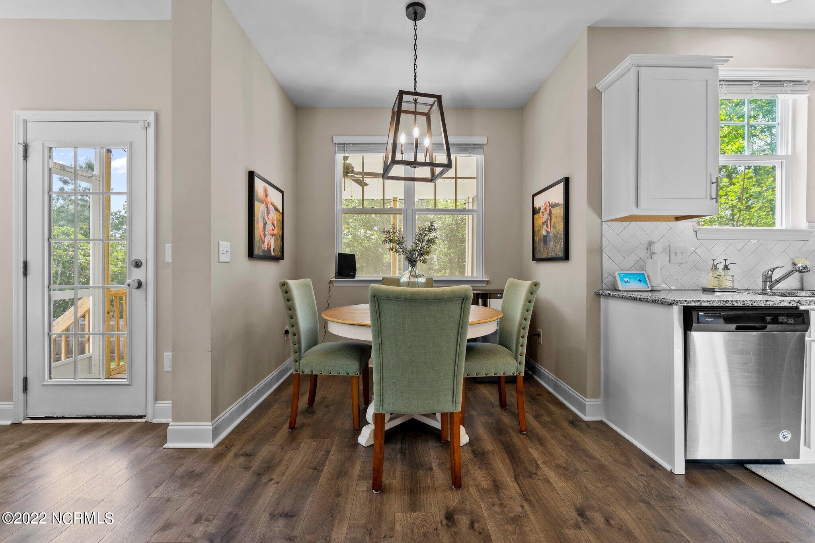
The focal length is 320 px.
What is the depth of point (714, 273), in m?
2.063
